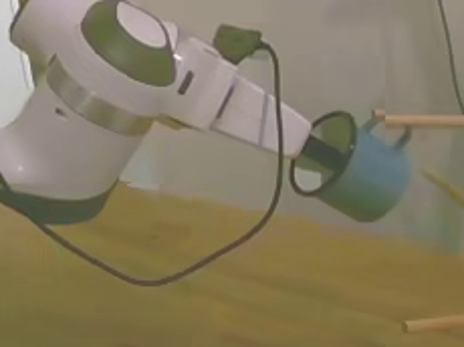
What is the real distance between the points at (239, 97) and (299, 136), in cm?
6.2
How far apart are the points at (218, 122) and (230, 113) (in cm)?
1.3
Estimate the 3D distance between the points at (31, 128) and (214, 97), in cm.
15.2
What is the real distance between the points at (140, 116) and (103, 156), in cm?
4.3
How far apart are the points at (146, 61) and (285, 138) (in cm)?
15.0
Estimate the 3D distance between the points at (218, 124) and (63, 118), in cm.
13.9
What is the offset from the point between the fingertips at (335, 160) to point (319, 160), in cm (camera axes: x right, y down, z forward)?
-1.9, -0.2, -1.9
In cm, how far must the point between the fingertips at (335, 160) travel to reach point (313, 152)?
3.7
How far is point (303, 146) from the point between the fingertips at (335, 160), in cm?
5.2
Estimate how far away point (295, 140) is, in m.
0.674
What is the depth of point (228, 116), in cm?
66.7
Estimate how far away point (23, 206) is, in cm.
62.2
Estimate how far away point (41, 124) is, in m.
0.612
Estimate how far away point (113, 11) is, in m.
0.616
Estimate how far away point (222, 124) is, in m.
0.668
